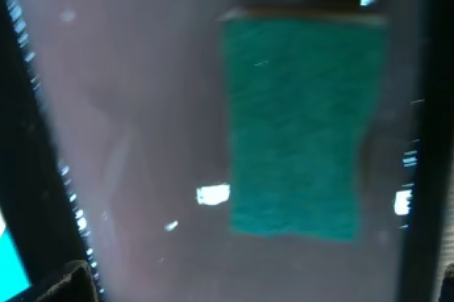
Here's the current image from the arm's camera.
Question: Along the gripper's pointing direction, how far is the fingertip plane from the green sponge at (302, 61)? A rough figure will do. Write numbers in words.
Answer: Four inches

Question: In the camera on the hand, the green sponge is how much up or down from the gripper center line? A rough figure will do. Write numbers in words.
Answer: Up one inch

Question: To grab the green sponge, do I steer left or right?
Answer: Right

